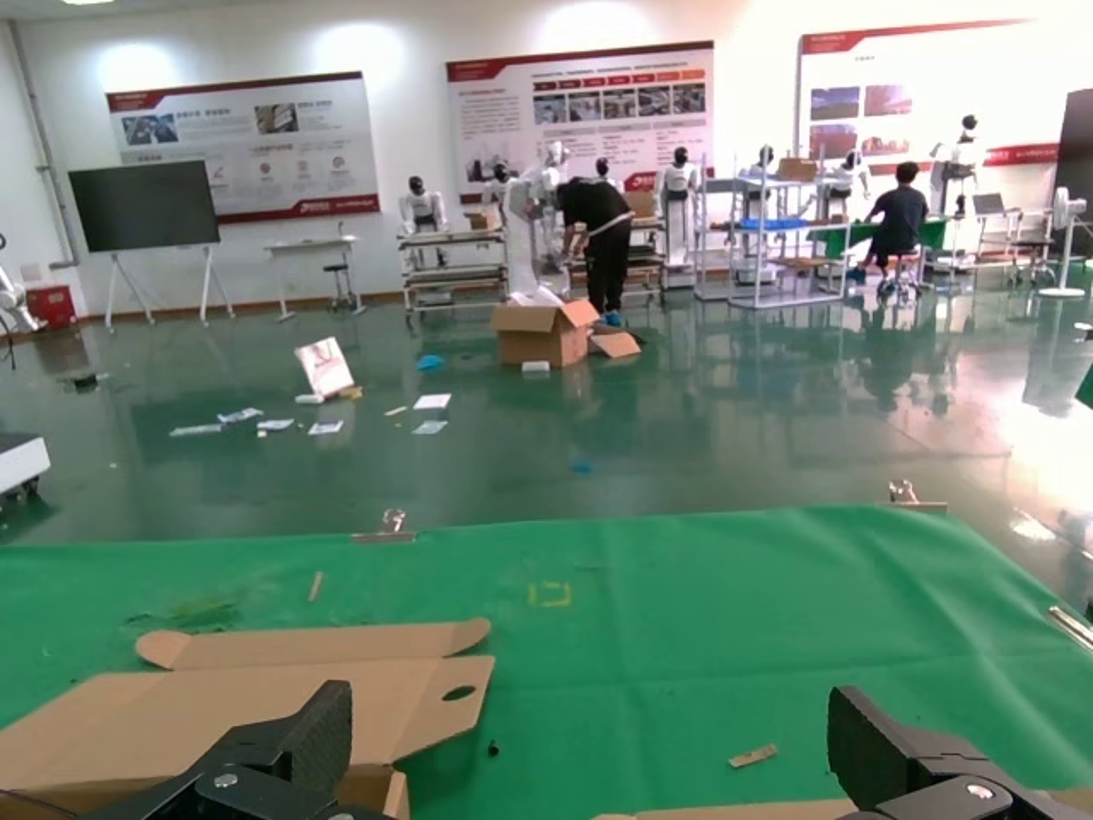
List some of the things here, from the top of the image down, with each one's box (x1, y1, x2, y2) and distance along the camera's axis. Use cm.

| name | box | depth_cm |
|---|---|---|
| wall poster board | [796, 20, 1069, 173] | 560.9 |
| wall poster board | [447, 41, 714, 203] | 599.1 |
| wall poster board | [108, 72, 379, 224] | 593.4 |
| white humanoid robot | [931, 114, 984, 219] | 565.4 |
| white humanoid robot | [507, 142, 570, 292] | 597.6 |
| white humanoid robot | [654, 147, 700, 266] | 637.3 |
| white humanoid robot | [827, 149, 871, 219] | 580.2 |
| black flat screen display | [70, 161, 220, 253] | 529.4 |
| white humanoid robot | [482, 162, 511, 226] | 633.7 |
| white metal rack | [695, 166, 852, 309] | 643.9 |
| white humanoid robot | [400, 176, 449, 270] | 630.4 |
| white standing fan | [1037, 186, 1086, 299] | 510.1 |
| white metal rack | [398, 229, 509, 319] | 688.9 |
| black stool | [323, 263, 357, 311] | 672.7 |
| flattened cardboard box | [492, 301, 599, 367] | 445.2 |
| flattened cardboard box | [0, 618, 494, 820] | 43.6 |

